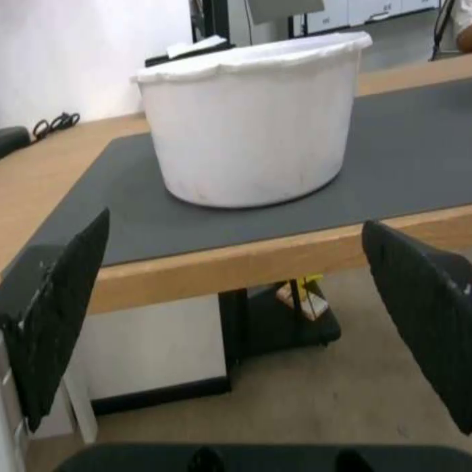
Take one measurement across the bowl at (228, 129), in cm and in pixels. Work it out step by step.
Physical span ~ 18.1 cm
Opposite edges: (152, 141), (351, 111)
Span in pixels = sqrt((351 - 152)**2 + (141 - 111)**2) = 201 px
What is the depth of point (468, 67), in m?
0.69
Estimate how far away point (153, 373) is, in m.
1.14
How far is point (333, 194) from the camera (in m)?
0.30
